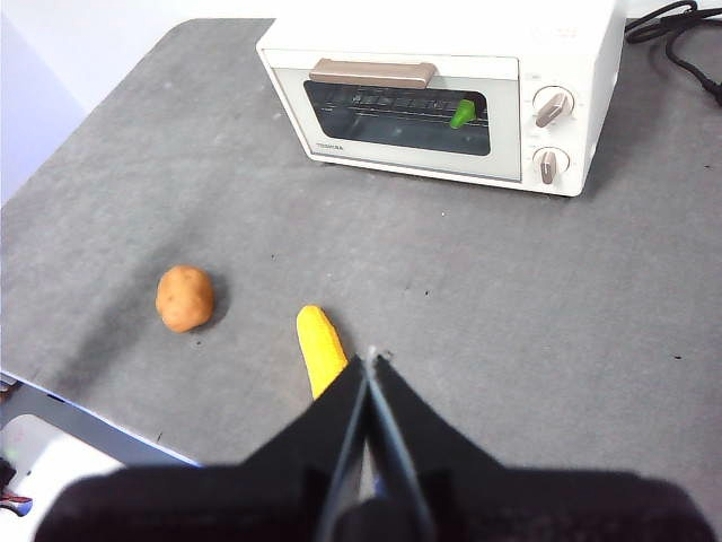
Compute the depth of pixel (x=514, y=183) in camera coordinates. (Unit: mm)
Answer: 586 millimeters
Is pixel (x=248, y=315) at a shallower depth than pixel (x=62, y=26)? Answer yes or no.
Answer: yes
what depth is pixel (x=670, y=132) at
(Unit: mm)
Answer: 613 millimeters
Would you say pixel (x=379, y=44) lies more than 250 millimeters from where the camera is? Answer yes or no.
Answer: yes
